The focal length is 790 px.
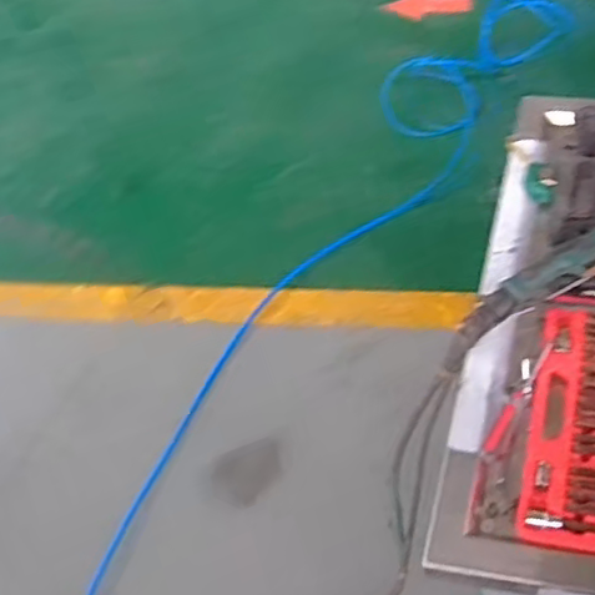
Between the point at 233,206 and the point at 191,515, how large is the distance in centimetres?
98.5

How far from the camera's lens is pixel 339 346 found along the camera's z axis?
1857 millimetres

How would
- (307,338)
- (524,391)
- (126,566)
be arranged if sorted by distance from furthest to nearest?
(307,338), (126,566), (524,391)

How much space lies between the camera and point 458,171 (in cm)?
201.3

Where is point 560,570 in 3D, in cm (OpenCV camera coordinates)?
(25.9, 26.9, 74.6)

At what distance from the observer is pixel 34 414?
2029mm

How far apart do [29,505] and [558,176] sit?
1442mm

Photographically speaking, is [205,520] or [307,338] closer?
[205,520]

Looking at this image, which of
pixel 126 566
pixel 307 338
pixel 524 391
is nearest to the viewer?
pixel 524 391

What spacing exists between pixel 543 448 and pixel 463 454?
0.09 meters

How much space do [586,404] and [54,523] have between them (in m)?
1.44

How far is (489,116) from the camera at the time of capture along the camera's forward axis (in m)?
2.18

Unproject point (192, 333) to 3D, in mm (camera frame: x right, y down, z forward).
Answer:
(-255, 91, 2116)

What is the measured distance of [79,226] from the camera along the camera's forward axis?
2.41 metres

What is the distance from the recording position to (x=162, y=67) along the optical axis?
245.1cm

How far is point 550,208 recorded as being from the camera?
1034mm

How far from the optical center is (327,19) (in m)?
2.53

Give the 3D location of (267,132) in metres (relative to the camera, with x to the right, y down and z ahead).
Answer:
(-0.078, -0.498, 2.426)

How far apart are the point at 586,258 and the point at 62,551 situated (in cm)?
144.5

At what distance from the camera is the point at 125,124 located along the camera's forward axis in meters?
2.45

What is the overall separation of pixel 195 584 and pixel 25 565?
541 millimetres
